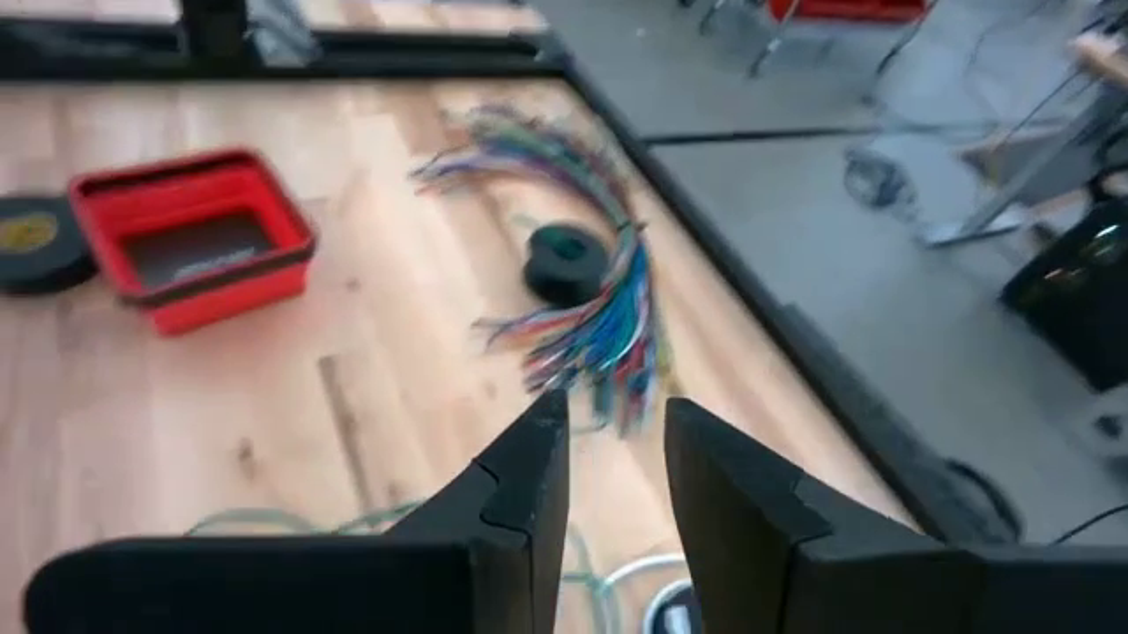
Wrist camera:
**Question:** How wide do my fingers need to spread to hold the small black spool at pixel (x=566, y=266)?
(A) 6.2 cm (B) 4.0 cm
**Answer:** (A)

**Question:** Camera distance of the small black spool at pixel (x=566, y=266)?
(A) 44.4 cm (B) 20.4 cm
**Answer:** (A)

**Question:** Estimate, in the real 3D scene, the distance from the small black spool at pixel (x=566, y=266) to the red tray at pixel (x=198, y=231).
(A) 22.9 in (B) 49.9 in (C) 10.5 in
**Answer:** (C)

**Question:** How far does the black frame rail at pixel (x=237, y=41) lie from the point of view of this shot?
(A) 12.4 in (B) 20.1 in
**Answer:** (B)

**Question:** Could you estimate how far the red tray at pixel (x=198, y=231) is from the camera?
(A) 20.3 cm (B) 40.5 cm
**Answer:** (B)

